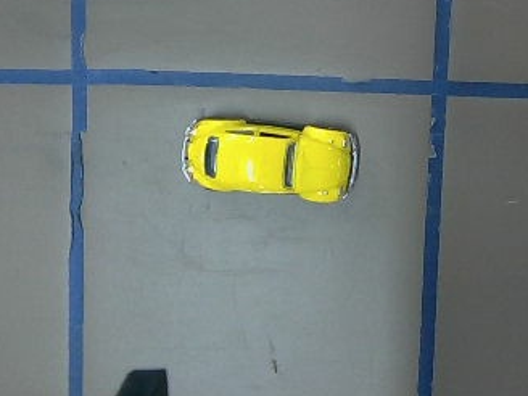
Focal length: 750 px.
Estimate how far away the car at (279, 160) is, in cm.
48.3
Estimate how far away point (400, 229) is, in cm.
50.2
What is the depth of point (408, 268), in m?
0.50
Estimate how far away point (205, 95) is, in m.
0.50
